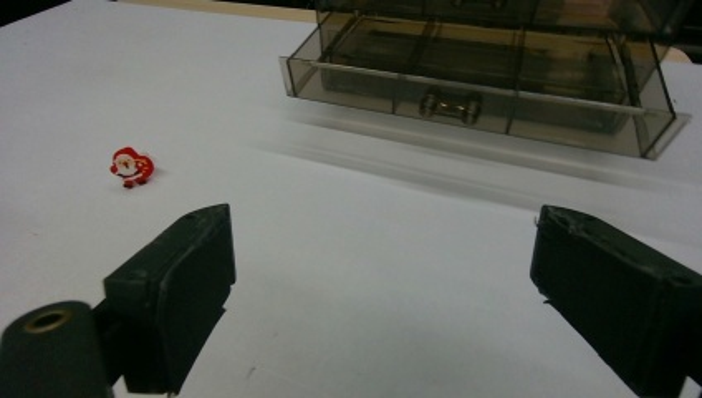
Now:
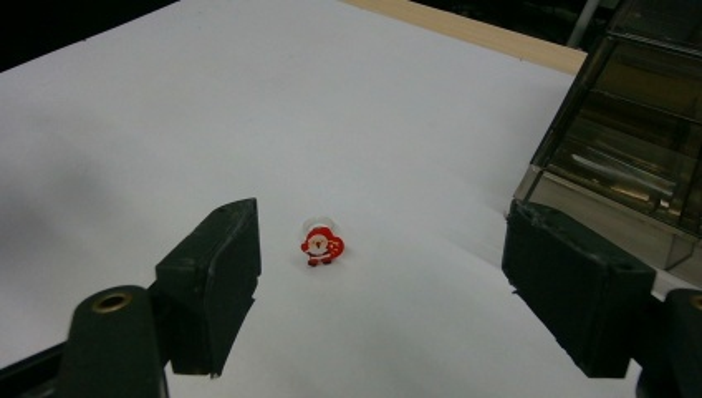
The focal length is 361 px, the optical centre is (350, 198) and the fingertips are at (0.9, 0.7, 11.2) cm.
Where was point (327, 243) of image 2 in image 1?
[135, 162]
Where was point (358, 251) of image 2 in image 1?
[173, 171]
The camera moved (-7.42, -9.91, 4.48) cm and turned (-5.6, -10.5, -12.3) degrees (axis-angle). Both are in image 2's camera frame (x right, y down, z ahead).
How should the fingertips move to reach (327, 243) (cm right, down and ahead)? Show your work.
Match in image 1: (135, 162)
Lens distortion: small
Without the rotation = (135, 162) rotated by (5.6, 10.5, 12.3) degrees = (228, 95)
Parallax in y = 95 - 243 = -148 px
Pixels from centre = 95 - 198 = -103 px
Depth = (focal length * move down - pixels from centre * move ahead) / parallax = (361 * (-9.91) - (-103) * 4.48) / (-148) = (-3577.51 - (-461.44)) / (-148) = -3116.07 / (-148) = 21.1 cm
Right of the camera = (x - centre x) * depth / focal length = (327 - 350) * 21.1 / 361 = -1.3 cm
Down from the camera = (y - centre y) * depth / focal length = (243 - 198) * 21.1 / 361 = 2.6 cm
From the fingertips = (right, down, depth) - fingertips = (-1.3, 2.6, 21.1) - (0.9, 0.7, 11.2) = (-2.2, 1.9, 9.9) cm
Between the fingers? no
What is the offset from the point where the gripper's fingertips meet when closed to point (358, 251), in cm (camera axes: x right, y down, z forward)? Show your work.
Match in image 1: (173, 171)
Lens distortion: small
Without the rotation = (173, 171) rotated by (5.6, 10.5, 12.3) degrees = (259, 110)
Parallax in y = 110 - 251 = -141 px
Pixels from centre = 110 - 198 = -88 px
Depth = (focal length * move down - pixels from centre * move ahead) / parallax = (361 * (-9.91) - (-88) * 4.48) / (-141) = (-3577.51 - (-394.24)) / (-141) = -3183.27 / (-141) = 22.6 cm
Right of the camera = (x - centre x) * depth / focal length = (358 - 350) * 22.6 / 361 = 0.5 cm
Down from the camera = (y - centre y) * depth / focal length = (251 - 198) * 22.6 / 361 = 3.3 cm
From the fingertips = (right, down, depth) - fingertips = (0.5, 3.3, 22.6) - (0.9, 0.7, 11.2) = (-0.4, 2.6, 11.4) cm
Between the fingers? no
